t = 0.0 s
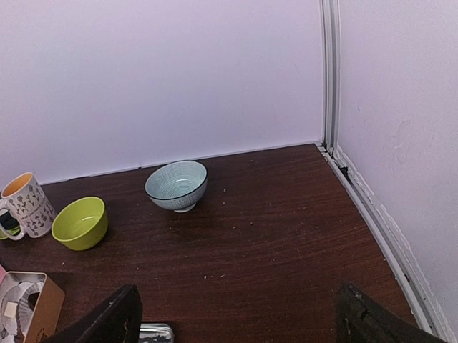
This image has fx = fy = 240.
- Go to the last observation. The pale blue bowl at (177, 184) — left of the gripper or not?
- Yep.
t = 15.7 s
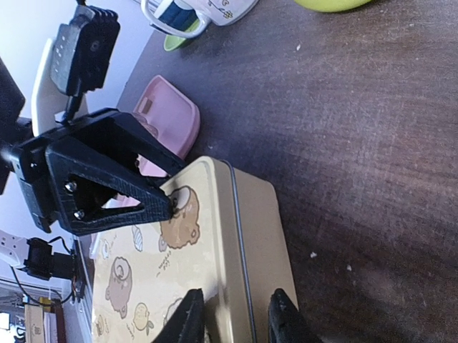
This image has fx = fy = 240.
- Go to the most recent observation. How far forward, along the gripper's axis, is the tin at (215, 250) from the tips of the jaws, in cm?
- 1.3 cm.
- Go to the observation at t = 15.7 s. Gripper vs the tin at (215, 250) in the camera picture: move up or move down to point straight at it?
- Up.
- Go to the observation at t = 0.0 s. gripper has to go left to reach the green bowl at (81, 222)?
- Yep.
